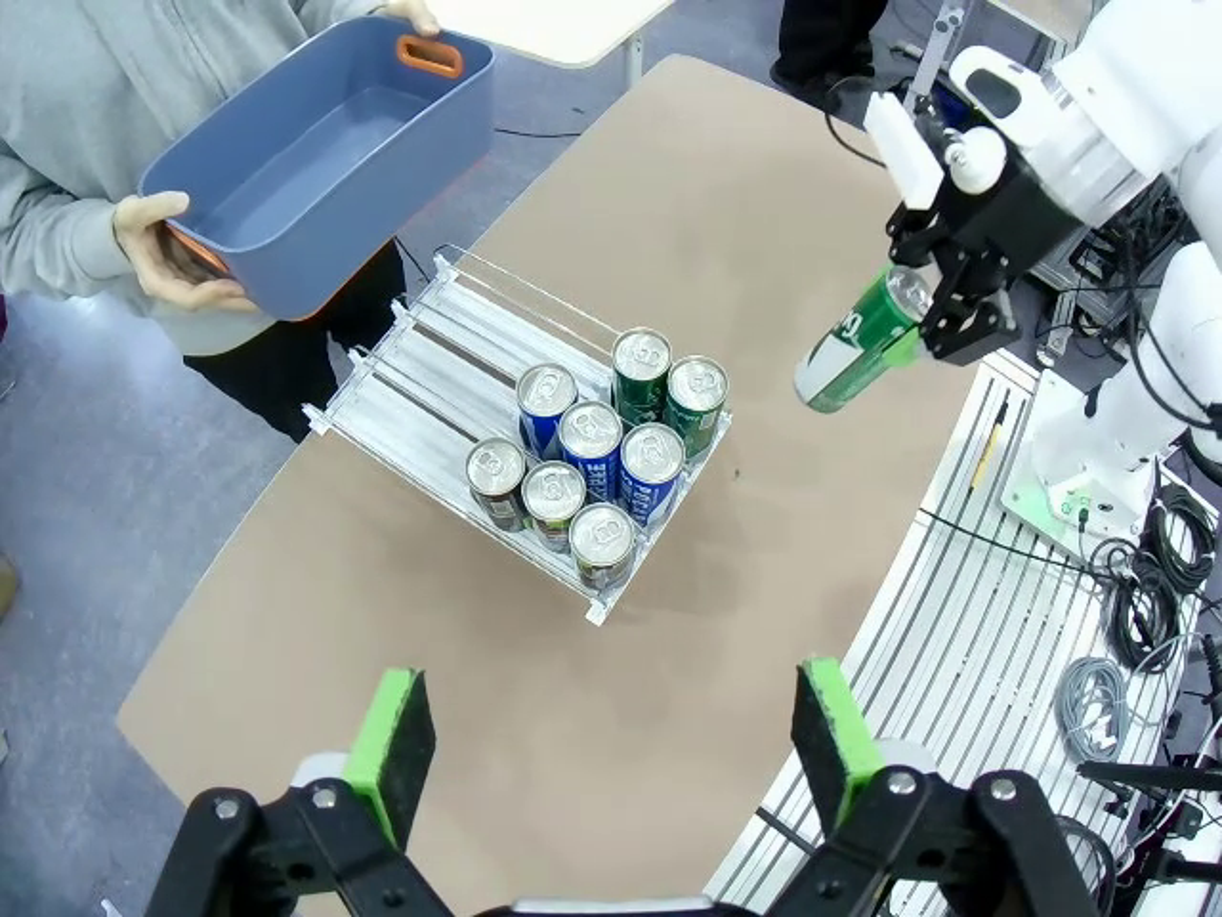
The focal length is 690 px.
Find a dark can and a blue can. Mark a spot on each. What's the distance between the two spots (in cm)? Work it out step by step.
Dark can: pixel (493, 463), depth ≈ 56.1 cm
Blue can: pixel (652, 453), depth ≈ 54.5 cm
Gap across the image ≈ 13.0 cm
Depth gap = 56.1 - 54.5 = 1.6 cm
Distance = sqrt(gap across the image^2 + depth gap^2) = sqrt(13.0^2 + 1.6^2) = 13.1 cm
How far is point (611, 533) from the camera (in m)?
0.539
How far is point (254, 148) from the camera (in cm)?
51.9
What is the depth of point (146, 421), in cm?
168.1
